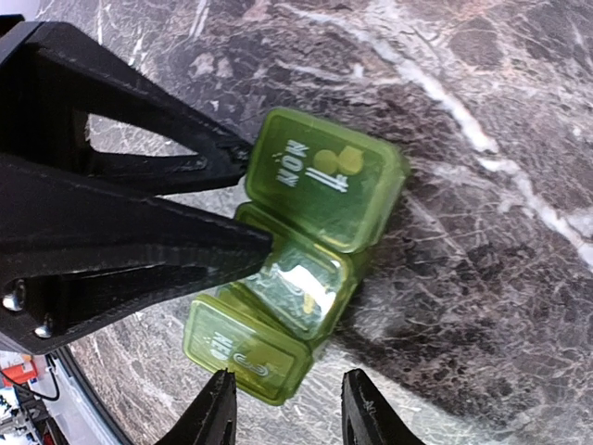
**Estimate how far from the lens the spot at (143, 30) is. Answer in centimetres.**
15.2 centimetres

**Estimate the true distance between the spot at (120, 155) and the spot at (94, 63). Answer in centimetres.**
4.0 centimetres

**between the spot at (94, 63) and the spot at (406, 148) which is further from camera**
the spot at (406, 148)

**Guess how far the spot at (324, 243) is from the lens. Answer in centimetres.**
8.1 centimetres

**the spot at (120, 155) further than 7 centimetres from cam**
yes

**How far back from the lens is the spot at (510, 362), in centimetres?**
7.6 centimetres

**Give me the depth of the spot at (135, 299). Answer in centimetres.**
7.9 centimetres

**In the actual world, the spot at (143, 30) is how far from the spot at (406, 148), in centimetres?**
16.6 centimetres

